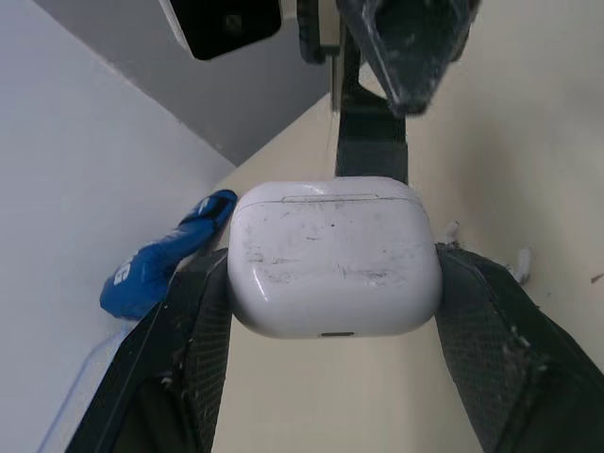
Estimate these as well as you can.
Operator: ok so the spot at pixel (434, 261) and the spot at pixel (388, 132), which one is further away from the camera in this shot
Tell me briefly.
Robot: The spot at pixel (388, 132).
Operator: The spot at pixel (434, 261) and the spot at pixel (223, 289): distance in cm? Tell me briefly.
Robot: approx 5.0 cm
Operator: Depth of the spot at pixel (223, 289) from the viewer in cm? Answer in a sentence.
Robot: The depth is 8.7 cm.
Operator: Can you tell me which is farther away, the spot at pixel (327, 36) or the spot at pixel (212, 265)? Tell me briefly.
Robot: The spot at pixel (327, 36), I'd say.
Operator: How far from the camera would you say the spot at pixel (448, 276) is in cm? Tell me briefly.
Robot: Estimated at 8.7 cm.
